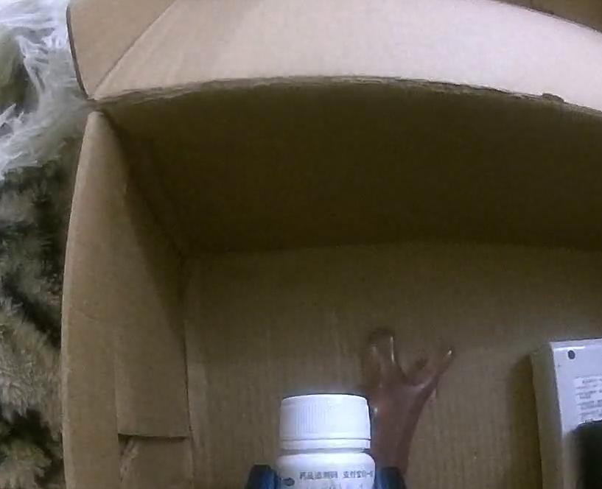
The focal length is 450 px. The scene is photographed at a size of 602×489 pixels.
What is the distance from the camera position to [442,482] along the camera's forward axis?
0.533ft

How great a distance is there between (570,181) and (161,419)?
0.170 m

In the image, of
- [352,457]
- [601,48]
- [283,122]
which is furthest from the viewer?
[601,48]

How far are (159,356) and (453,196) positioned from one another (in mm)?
121

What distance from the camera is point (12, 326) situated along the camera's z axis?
0.489ft

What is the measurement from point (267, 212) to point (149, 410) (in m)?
0.083

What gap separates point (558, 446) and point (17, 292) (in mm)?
227

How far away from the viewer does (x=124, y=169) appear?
125 millimetres

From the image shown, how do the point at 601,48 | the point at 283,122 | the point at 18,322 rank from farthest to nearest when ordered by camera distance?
the point at 601,48, the point at 18,322, the point at 283,122

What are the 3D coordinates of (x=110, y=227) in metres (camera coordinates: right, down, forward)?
(-0.050, -0.007, 0.113)

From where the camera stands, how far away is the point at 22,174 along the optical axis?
159 millimetres

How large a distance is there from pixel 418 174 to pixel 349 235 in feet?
0.174

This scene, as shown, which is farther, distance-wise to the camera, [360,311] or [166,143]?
[360,311]

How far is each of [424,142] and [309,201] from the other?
0.049 meters

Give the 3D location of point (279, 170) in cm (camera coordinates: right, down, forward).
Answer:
(-0.7, -2.4, 14.4)

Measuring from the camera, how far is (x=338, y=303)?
0.638 ft

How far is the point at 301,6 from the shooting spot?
0.167 m

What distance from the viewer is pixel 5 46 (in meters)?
0.156

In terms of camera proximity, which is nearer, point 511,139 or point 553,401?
point 511,139

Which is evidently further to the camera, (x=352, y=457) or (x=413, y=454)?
(x=413, y=454)

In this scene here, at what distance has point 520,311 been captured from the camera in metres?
0.196

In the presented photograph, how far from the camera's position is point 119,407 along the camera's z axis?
102 mm

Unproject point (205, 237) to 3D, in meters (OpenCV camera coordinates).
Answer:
(-0.039, -0.004, 0.186)
